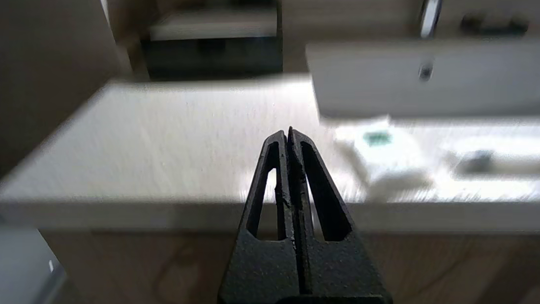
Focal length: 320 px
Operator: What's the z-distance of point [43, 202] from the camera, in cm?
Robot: 27.9 cm.
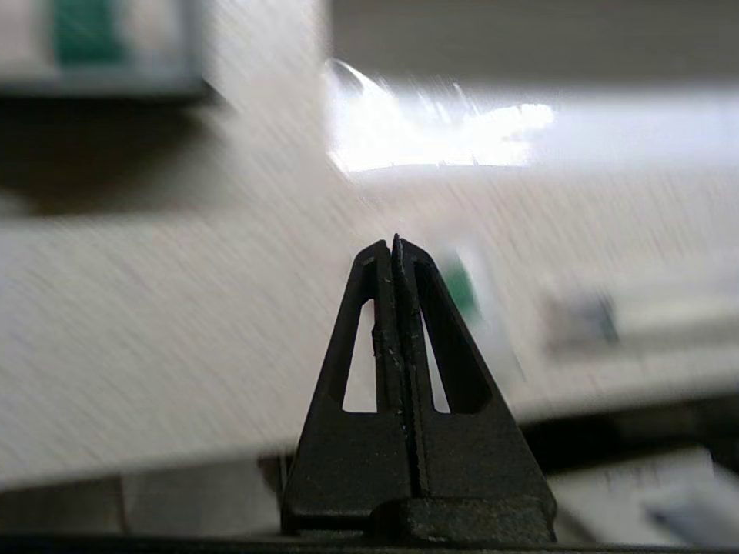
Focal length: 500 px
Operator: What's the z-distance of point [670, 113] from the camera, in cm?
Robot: 29.9 cm.
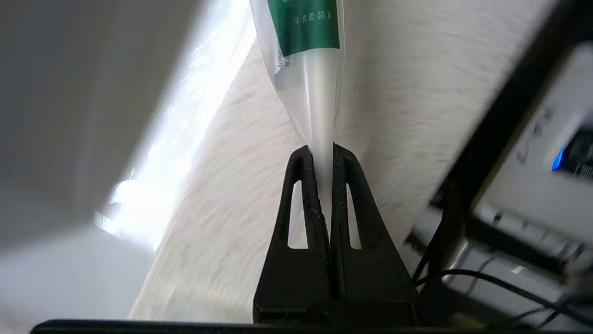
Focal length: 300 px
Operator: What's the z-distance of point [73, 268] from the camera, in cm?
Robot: 24.0 cm.
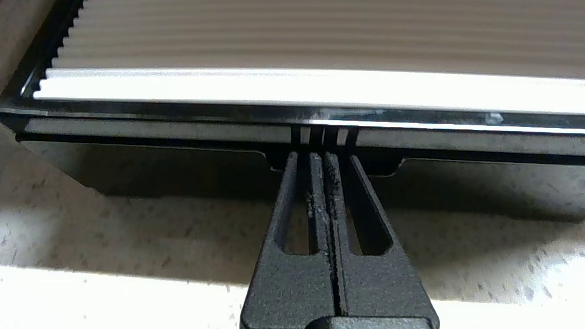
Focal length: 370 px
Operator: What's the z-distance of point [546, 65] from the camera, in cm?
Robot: 11.2 cm.
